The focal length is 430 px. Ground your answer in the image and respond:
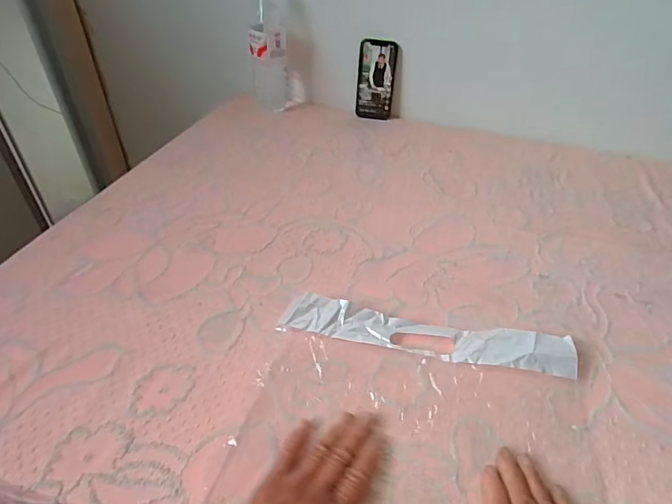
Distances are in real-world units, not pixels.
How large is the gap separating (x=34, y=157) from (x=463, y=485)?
1.590 metres

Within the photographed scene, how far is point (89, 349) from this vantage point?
442mm

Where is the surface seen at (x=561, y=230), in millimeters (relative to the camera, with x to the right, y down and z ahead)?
(332, -32, 613)

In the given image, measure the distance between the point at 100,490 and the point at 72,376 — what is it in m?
0.117

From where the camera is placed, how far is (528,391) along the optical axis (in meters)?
0.402

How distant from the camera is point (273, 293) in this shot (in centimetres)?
50.4

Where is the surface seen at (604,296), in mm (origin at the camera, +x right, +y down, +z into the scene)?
(330, 55, 507)

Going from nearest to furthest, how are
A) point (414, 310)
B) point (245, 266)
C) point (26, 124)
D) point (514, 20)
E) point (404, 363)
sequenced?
point (404, 363)
point (414, 310)
point (245, 266)
point (514, 20)
point (26, 124)

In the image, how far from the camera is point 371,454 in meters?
0.354

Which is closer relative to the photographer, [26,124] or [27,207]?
[27,207]

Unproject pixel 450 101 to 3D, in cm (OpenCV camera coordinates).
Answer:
(27.8, -36.1, 102.1)

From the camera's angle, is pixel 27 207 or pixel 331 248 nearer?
pixel 331 248

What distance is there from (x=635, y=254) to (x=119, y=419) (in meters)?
0.639

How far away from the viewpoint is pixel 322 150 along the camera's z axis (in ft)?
2.523

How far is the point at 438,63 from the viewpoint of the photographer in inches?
39.14

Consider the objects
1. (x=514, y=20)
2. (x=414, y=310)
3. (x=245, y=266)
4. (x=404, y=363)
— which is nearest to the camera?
(x=404, y=363)

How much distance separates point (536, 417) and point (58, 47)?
1281 mm

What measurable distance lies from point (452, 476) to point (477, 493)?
22 mm

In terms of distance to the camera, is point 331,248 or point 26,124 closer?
point 331,248

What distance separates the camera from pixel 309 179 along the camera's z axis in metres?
0.699

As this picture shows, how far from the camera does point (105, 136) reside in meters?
1.138

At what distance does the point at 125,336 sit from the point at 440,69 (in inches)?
34.63

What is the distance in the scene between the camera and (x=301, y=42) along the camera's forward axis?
2.836ft
